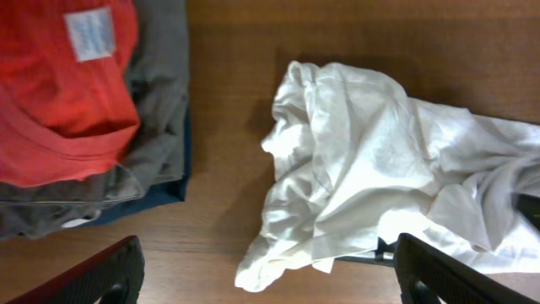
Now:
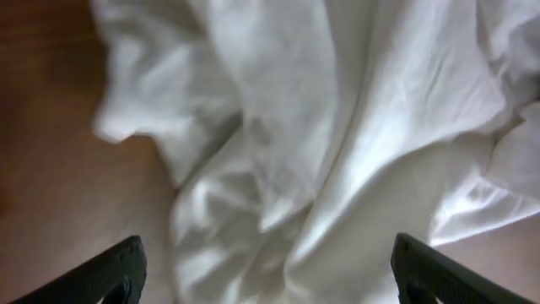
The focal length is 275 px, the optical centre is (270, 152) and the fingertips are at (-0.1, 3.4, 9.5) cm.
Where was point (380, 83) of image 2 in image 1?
[362, 147]
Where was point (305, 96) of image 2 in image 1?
[337, 148]
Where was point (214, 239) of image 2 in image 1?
[286, 206]
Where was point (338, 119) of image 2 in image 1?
[347, 159]
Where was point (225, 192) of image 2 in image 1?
[296, 187]
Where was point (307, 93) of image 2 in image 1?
[338, 147]
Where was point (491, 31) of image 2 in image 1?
[427, 145]
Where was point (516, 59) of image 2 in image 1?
[443, 162]
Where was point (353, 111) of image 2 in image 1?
[352, 157]
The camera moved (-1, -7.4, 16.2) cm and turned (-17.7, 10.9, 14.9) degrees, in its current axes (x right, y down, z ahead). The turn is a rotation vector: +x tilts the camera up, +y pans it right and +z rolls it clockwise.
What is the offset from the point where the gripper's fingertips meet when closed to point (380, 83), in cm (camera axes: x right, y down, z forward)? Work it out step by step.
In image 1: (362, 147)
Lens distortion: small
With the camera's turn undone = (362, 147) rotated by (17.7, -10.9, -14.9) degrees = (295, 44)
Shift in x = 295 - 380 = -85 px
Pixels from centre = 295 - 270 = 25 px
Depth = (focal length · move right - pixels from centre · move ahead) / shift = (275 · (-1) - 25 · 16.2) / (-85) = (-275 - 405) / (-85) = -680 / (-85) = 8.0 cm
Right of the camera = (x - centre x) · depth / focal length = (380 - 270) · 8.0 / 275 = 3.2 cm
Down from the camera = (y - centre y) · depth / focal length = (83 - 152) · 8.0 / 275 = -2.0 cm
From the fingertips = (right, down, depth) - fingertips = (3.2, -2.0, 8.0) - (-0.1, 3.4, 9.5) = (3.3, -5.4, -1.5) cm
Would the fingertips close on that exact spot? no
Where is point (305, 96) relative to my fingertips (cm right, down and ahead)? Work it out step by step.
In image 1: (337, 148)
Lens distortion: small
With the camera's turn undone = (337, 148) rotated by (17.7, -10.9, -14.9) degrees = (271, 51)
Shift in y = 51 - 96 = -45 px
Pixels from centre = 51 - 152 = -101 px
Depth = (focal length · move down - pixels from centre · move ahead) / shift = (275 · (-7.4) - (-101) · 16.2) / (-45) = (-2035 - (-1636.2)) / (-45) = -398.8 / (-45) = 8.9 cm
Right of the camera = (x - centre x) · depth / focal length = (305 - 270) · 8.9 / 275 = 1.1 cm
Down from the camera = (y - centre y) · depth / focal length = (96 - 152) · 8.9 / 275 = -1.8 cm
From the fingertips = (right, down, depth) - fingertips = (1.1, -1.8, 8.9) - (-0.1, 3.4, 9.5) = (1.2, -5.2, -0.6) cm
Would the fingertips close on that exact spot? no
